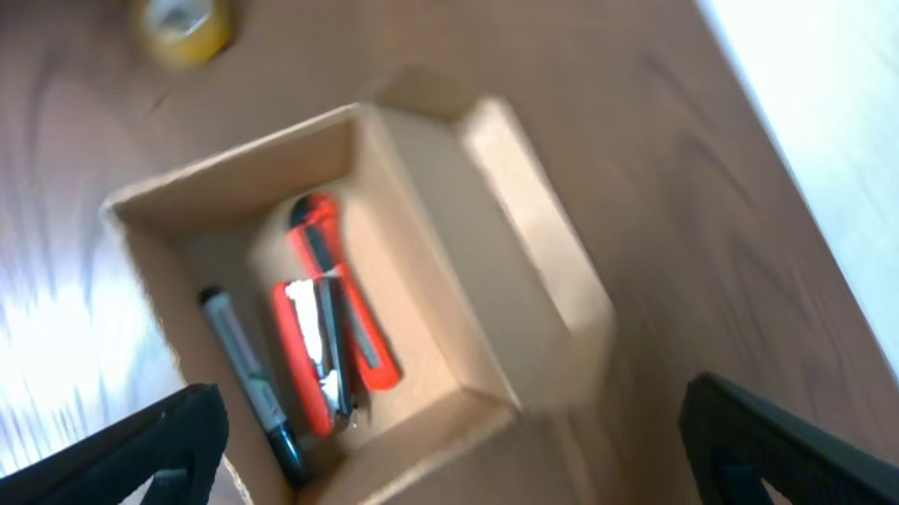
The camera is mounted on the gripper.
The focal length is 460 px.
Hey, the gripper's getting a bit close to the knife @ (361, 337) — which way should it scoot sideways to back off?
right
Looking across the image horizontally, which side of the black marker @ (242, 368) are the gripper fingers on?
right
